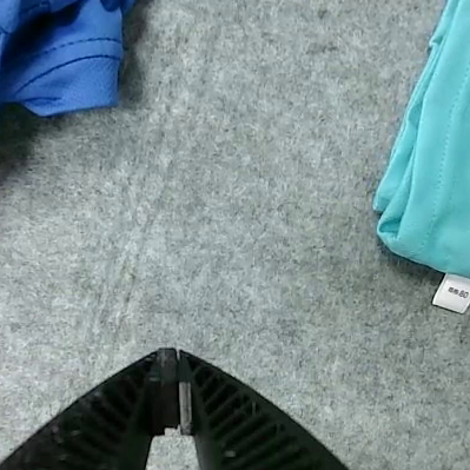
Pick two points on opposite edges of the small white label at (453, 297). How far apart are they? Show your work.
True size ≈ 1.4 cm
Opposite edges: (448, 308), (463, 278)
Apparent size = √((463 - 448)² + (308 - 278)²) = 34 px
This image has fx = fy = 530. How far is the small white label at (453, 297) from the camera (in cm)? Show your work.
Distance = focal length · true size / apparent size = 530 · 1.4 / 34 = 21.8 cm
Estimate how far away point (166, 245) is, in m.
0.22
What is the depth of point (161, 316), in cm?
22.6
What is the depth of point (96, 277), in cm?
22.6
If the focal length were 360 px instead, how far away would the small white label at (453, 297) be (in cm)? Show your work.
Distance = focal length · true size / apparent size = 360 · 1.4 / 34 = 14.8 cm
